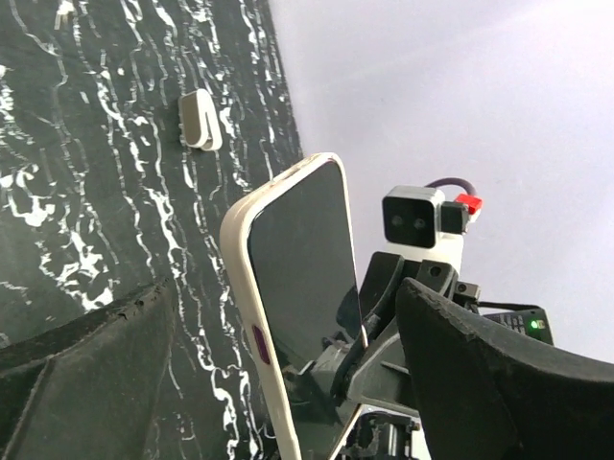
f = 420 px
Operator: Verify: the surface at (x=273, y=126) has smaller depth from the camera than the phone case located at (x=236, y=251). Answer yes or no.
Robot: No.
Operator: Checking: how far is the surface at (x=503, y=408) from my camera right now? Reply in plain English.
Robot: I'd say 74 mm.
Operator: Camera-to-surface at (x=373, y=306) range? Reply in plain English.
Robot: It's about 270 mm away.
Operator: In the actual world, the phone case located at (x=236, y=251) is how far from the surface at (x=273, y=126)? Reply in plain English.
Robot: Best guess: 567 mm.
